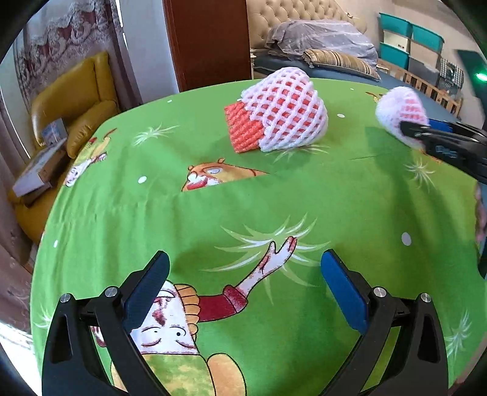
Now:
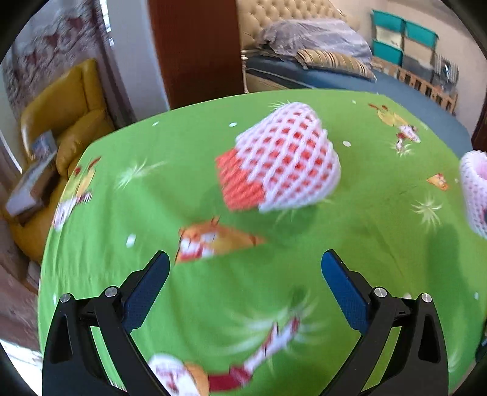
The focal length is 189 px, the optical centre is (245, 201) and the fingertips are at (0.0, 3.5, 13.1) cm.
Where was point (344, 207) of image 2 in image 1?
[337, 156]
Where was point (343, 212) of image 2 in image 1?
[336, 158]
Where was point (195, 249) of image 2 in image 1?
[201, 179]
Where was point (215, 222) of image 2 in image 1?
[221, 161]
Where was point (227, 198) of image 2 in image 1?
[232, 137]
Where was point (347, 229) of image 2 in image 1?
[340, 171]
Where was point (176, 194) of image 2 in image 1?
[188, 145]
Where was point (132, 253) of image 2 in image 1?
[142, 189]
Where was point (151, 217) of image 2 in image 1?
[163, 162]
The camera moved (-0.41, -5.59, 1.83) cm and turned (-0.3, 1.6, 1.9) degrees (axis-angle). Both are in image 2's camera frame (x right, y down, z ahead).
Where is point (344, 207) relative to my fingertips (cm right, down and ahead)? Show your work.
Same point in image 1: (337, 156)
Lens distortion: too large to triangulate
Estimated depth ≈ 15.5 cm
Right of the camera ≈ 9.1 cm
Down from the camera ≈ 0.5 cm
From the fingertips = (right, down, depth) - fingertips = (9.1, 0.5, 15.5) - (0.0, 3.5, 13.1) = (9.1, -3.0, 2.4) cm
Between the fingers? no
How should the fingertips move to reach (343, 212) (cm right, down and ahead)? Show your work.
Same point in image 1: (336, 158)
Lens distortion: too large to triangulate
Estimated depth ≈ 15.2 cm
Right of the camera ≈ 8.8 cm
Down from the camera ≈ 0.9 cm
From the fingertips = (right, down, depth) - fingertips = (8.8, 0.9, 15.2) - (0.0, 3.5, 13.1) = (8.8, -2.6, 2.1) cm
Between the fingers? no
